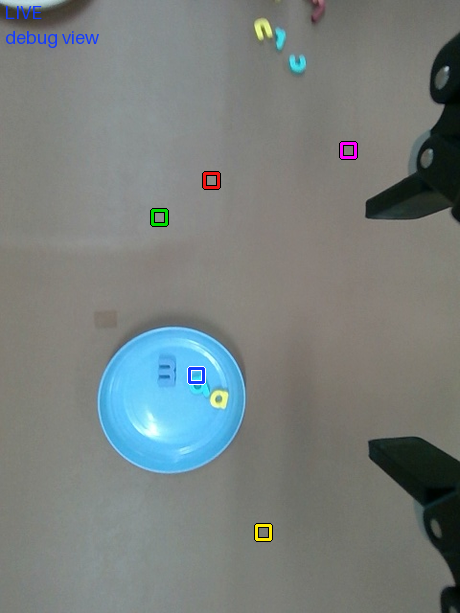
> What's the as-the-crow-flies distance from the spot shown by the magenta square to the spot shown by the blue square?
40.5 centimeters
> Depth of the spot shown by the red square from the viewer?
53.0 centimeters
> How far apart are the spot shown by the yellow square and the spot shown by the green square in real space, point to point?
48.2 centimeters
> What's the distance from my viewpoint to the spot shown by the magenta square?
56.1 centimeters
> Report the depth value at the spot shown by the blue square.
52.4 centimeters
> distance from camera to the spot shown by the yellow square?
54.5 centimeters
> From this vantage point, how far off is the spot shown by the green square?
51.9 centimeters
